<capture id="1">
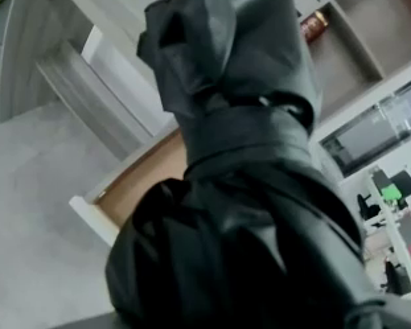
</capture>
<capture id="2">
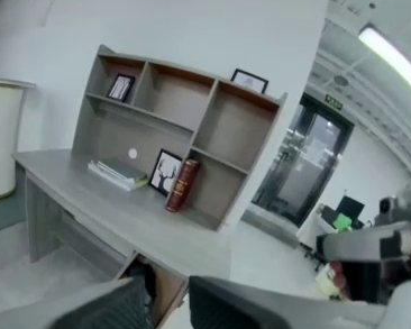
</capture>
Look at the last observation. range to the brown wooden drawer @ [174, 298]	39.8 cm
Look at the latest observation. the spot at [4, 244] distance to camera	43.3 cm
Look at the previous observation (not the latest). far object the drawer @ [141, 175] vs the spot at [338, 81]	The spot at [338, 81]
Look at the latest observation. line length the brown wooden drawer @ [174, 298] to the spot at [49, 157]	81.0 cm
